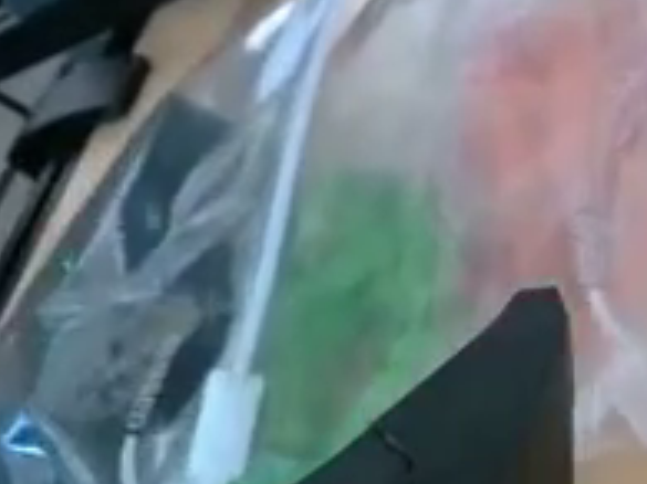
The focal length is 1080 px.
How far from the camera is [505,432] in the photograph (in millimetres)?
74

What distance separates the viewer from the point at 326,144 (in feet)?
0.859

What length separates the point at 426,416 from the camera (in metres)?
0.078

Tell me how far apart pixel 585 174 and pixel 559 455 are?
0.341 feet

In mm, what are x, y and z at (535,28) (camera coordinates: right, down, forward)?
(42, -43, 212)

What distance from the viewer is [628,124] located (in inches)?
7.15

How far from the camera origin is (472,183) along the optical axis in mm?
215

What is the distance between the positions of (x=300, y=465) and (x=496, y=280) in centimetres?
5.2

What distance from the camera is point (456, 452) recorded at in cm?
7.1

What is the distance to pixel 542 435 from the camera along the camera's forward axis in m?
0.082

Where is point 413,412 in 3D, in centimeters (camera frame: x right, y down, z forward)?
(0.7, 1.2, 7.9)

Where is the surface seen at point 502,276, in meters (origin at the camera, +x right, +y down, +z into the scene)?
(0.033, 0.006, 0.199)

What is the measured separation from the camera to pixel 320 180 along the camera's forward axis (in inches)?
10.07

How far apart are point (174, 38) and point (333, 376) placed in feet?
0.704

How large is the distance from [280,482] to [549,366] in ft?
0.448

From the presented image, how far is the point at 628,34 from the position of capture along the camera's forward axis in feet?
0.619
